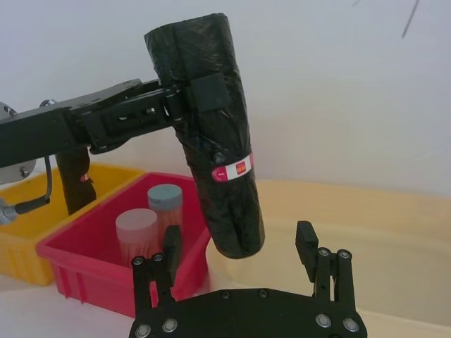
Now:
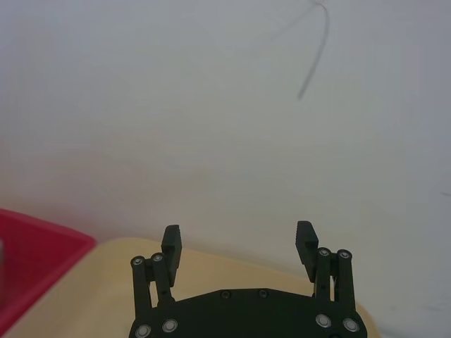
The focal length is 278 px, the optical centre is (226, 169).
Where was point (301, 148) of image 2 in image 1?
[426, 94]
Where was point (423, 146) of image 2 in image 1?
out of view
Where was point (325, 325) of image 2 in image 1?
on the gripper
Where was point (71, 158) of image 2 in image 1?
hidden
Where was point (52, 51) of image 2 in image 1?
hidden
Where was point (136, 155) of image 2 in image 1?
[275, 126]
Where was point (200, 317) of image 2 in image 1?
on the gripper
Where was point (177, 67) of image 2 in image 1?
[311, 47]
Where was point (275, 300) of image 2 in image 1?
on the gripper
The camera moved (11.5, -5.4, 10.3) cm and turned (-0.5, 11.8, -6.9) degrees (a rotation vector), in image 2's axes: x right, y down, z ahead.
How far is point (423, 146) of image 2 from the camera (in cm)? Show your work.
Match in image 1: out of view, so can't triangulate
Depth by eye ≈ 28.9 cm
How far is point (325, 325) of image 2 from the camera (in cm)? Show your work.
Match in image 1: it moves with the camera, so can't triangulate
Depth by eye ≈ 9.6 cm
